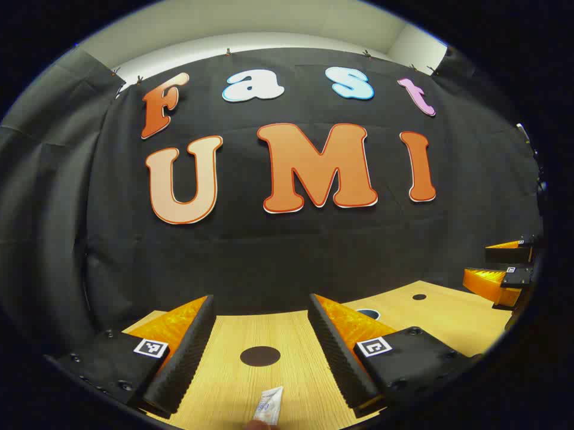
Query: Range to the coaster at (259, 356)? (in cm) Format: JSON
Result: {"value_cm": 31.1}
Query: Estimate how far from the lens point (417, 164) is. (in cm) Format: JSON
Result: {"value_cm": 56.7}
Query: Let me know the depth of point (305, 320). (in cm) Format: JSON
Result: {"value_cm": 48.4}
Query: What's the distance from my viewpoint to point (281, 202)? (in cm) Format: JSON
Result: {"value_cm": 55.9}
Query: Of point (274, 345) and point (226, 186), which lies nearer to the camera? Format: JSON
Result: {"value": "point (274, 345)"}
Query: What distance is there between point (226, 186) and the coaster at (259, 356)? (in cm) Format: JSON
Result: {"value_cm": 52.6}
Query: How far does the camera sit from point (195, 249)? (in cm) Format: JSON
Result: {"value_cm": 52.4}
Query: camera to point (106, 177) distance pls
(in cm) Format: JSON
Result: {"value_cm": 46.3}
